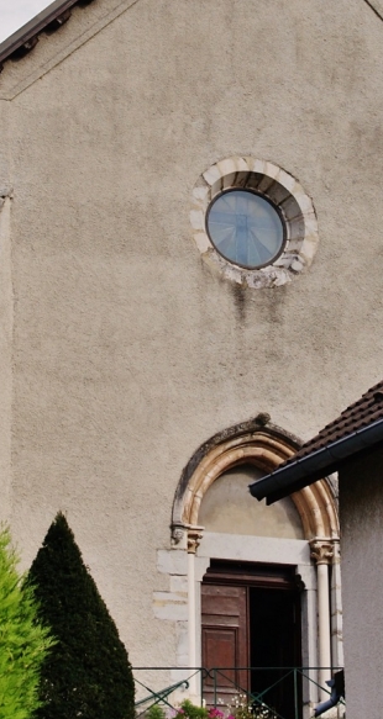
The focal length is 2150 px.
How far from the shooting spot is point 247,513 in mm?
24965

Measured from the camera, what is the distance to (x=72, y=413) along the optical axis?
23.5 m

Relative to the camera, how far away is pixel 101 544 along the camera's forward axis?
2333cm

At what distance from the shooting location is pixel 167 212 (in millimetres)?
24519

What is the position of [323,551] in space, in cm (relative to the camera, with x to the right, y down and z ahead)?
(152, 222, 2499)

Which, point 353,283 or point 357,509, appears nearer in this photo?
point 357,509

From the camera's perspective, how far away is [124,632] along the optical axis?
2315cm

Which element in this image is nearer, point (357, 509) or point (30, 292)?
point (357, 509)

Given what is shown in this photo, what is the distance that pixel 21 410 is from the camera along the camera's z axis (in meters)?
23.2

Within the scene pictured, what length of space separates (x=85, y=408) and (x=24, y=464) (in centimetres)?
97

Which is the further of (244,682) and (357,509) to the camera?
(244,682)

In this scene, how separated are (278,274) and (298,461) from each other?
8942 millimetres

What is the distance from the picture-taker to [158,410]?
23986 millimetres

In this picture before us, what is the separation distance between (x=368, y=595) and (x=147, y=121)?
987cm

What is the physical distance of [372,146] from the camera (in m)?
25.9

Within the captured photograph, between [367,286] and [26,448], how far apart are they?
482 centimetres

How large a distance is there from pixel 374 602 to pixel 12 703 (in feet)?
11.2

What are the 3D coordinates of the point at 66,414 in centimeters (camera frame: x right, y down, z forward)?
(-136, 60, 2345)

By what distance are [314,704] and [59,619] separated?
399cm

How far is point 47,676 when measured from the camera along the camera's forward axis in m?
21.0

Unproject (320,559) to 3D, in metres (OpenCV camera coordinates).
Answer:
(1.49, 2.30, 24.97)
